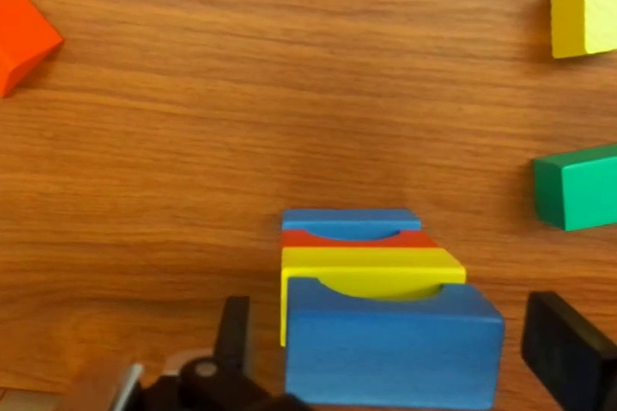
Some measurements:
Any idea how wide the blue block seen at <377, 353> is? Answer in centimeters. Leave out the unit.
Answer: 3.1
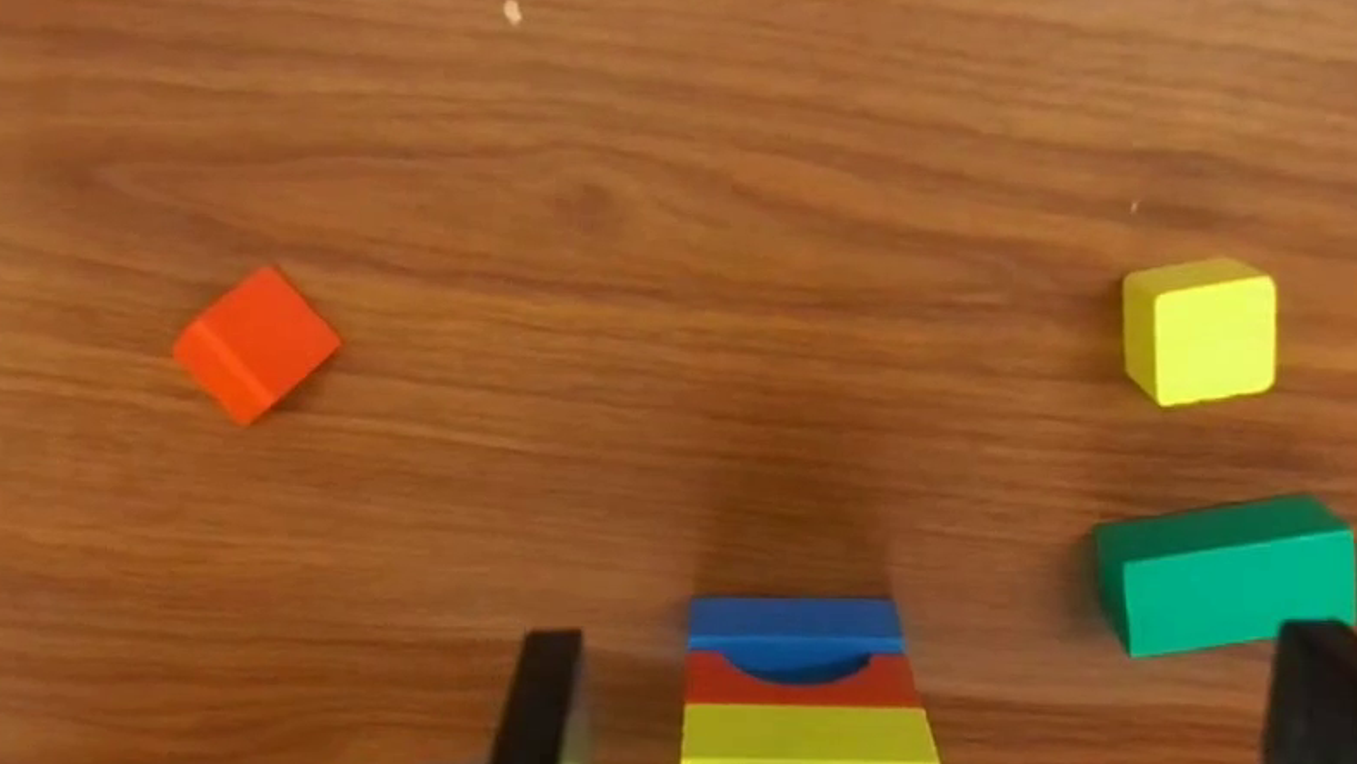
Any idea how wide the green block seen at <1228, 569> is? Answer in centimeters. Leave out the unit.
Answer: 3.8
